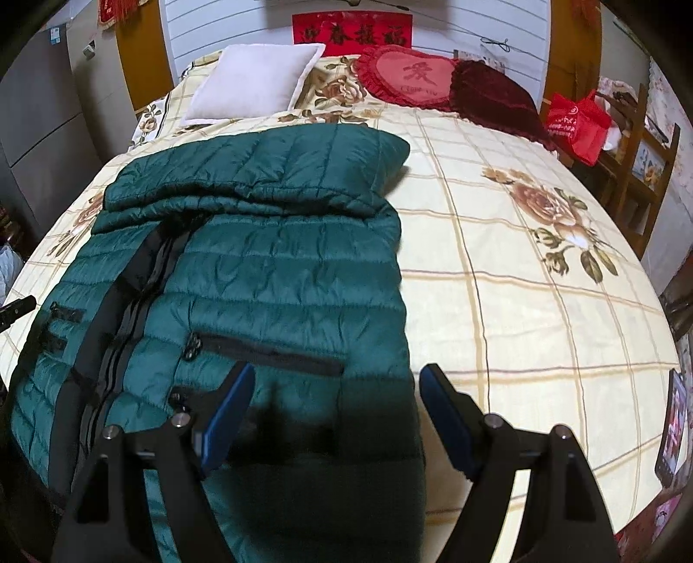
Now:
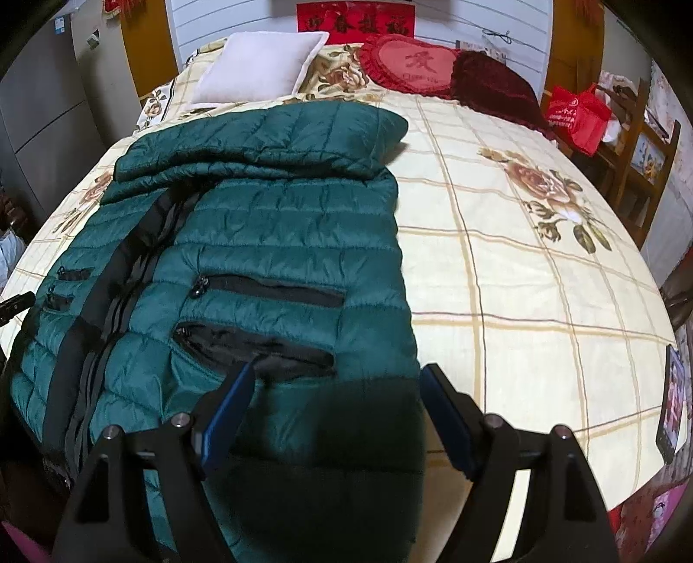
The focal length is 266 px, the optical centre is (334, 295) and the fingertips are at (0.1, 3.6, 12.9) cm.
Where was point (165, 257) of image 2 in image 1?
[156, 310]
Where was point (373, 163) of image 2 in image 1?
[373, 199]
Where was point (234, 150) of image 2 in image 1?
[224, 185]
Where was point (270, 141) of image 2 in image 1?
[262, 174]
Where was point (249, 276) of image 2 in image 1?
[243, 340]
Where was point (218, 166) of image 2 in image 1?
[208, 201]
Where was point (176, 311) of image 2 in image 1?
[169, 374]
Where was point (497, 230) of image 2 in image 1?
[505, 268]
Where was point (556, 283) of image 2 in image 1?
[564, 325]
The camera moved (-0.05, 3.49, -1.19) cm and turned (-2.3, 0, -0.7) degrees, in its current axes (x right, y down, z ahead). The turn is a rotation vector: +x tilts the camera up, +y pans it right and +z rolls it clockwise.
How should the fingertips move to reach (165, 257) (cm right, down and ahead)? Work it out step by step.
Match in image 1: (156, 310)
Lens distortion: too large to triangulate
Depth by eye ≈ 19.2 cm
Right of the camera ≈ -14.4 cm
Down from the camera ≈ -3.2 cm
Offset = (right, down, depth) − fingertips = (-14.4, -3.2, 19.2) − (0.1, 3.6, 12.9) = (-14.5, -6.8, 6.3) cm
Between the fingers? no
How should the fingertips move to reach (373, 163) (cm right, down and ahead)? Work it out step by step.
Match in image 1: (373, 199)
Lens distortion: too large to triangulate
Depth by eye ≈ 24.5 cm
Right of the camera ≈ 3.9 cm
Down from the camera ≈ -13.5 cm
Offset = (right, down, depth) − fingertips = (3.9, -13.5, 24.5) − (0.1, 3.6, 12.9) = (3.8, -17.1, 11.6) cm
Between the fingers? no
